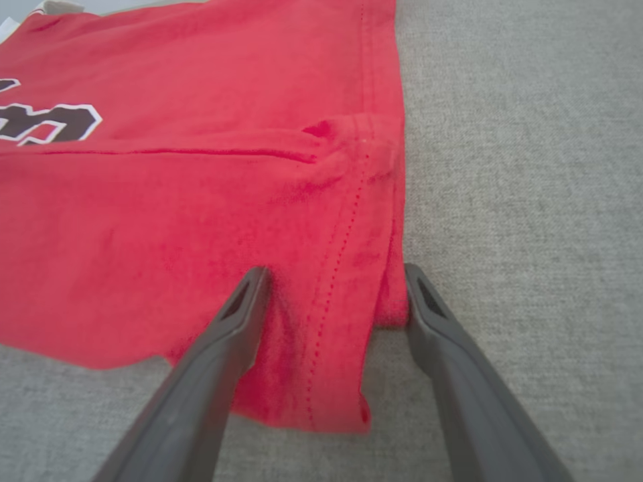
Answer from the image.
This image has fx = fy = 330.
[request] From the camera, how far is the surface at x=17, y=420 in centimeters?
[reply] 10.3 centimeters
[request] what is distance of the surface at x=366, y=161 to the camera
I need it in centimeters.
[reply] 11.5 centimeters
[request] Tell me the distance from the viewpoint to the surface at x=424, y=41. I need it in centimeters.
[reply] 16.2 centimeters
[request] Compare the surface at x=87, y=313 with the surface at x=399, y=61: which one is closer to the camera?
[reply] the surface at x=87, y=313
[request] If I drew a straight line from the surface at x=424, y=41 to the surface at x=17, y=420, how long would it be in centimeters?
[reply] 22.4 centimeters
